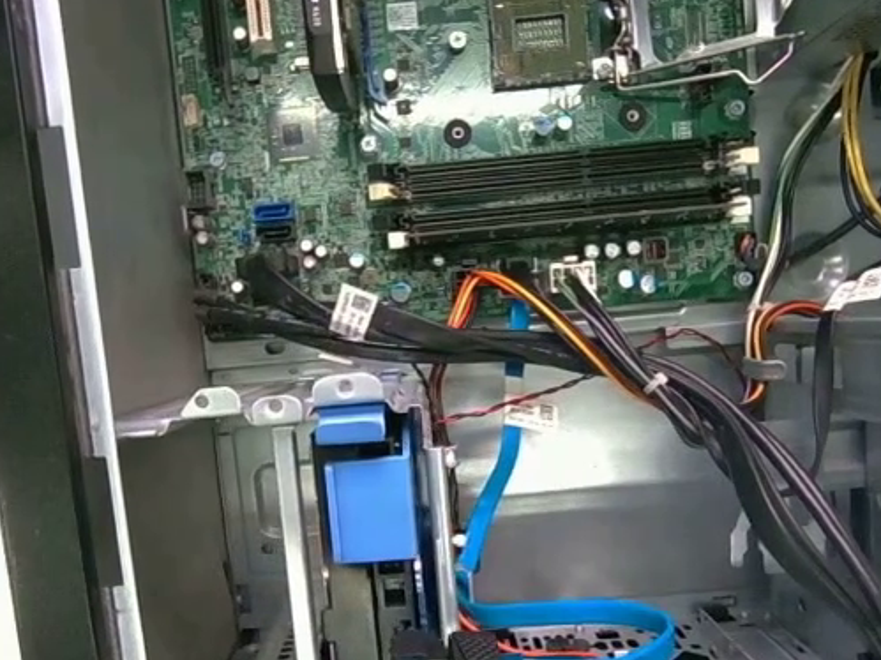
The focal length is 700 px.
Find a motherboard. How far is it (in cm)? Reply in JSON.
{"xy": [401, 127], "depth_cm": 30.3}
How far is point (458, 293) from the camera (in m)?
0.276
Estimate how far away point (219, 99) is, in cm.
30.4
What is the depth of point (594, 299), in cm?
26.6
